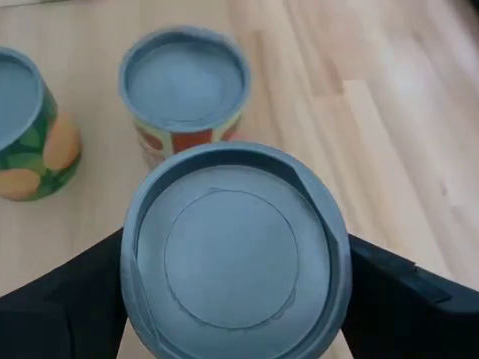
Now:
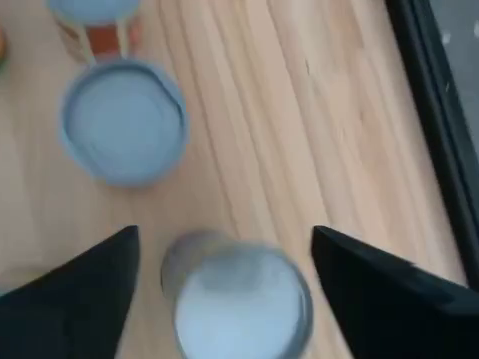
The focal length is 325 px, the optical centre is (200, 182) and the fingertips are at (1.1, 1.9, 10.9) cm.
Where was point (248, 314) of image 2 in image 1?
out of view
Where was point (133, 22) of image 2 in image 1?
[230, 128]
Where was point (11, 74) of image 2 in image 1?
[79, 185]
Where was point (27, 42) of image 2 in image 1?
[104, 151]
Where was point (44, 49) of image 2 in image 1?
[120, 159]
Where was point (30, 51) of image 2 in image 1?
[105, 161]
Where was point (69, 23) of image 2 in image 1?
[152, 130]
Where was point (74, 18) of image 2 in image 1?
[159, 124]
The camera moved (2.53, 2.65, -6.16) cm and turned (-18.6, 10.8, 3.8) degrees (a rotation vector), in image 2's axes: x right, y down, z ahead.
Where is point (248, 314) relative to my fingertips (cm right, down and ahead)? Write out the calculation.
Match in image 1: out of view, so can't triangulate
Estimated depth ~ 16.0 cm
Right of the camera = (x - centre x) * depth / focal length = (248 - 200) * 16.0 / 325 = 2.4 cm
Down from the camera = (y - centre y) * depth / focal length = (314 - 182) * 16.0 / 325 = 6.5 cm
Offset = (right, down, depth) - fingertips = (2.4, 6.5, 16.0) - (1.1, 1.9, 10.9) = (1.3, 4.6, 5.1) cm
Between the fingers? no
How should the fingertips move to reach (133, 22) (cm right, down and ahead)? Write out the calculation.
Match in image 1: (230, 128)
Lens distortion: small
Corrected for the turn = (230, 128) rotated by (18.6, -10.8, -3.8) degrees = (160, 9)
Parallax in x = 160 - 133 = 27 px
Pixels from centre = 160 - 200 = -40 px
Depth = (focal length * move right - pixels from centre * move ahead) / parallax = (325 * 2.53 - (-40) * (-6.16)) / 27 = (822.25 - 246.4) / 27 = 575.85 / 27 = 21.3 cm
Right of the camera = (x - centre x) * depth / focal length = (133 - 200) * 21.3 / 325 = -4.4 cm
Down from the camera = (y - centre y) * depth / focal length = (22 - 182) * 21.3 / 325 = -10.5 cm
Offset = (right, down, depth) - fingertips = (-4.4, -10.5, 21.3) - (1.1, 1.9, 10.9) = (-5.5, -12.4, 10.4) cm
Between the fingers? no
